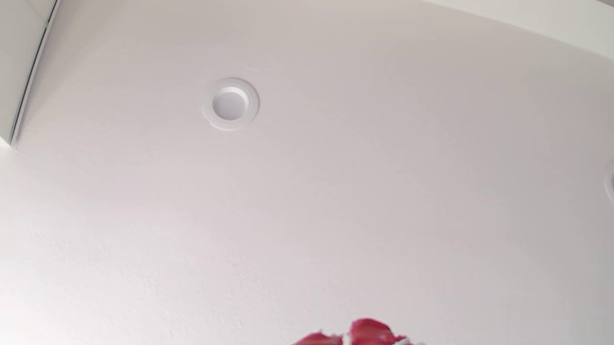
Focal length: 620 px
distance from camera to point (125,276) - 68 inches.
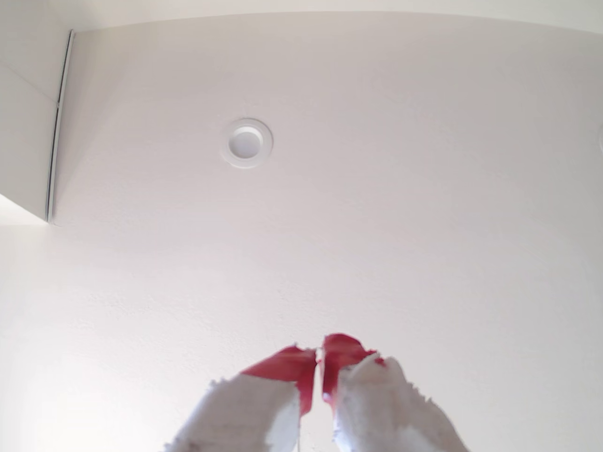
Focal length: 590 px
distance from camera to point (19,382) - 67 inches.
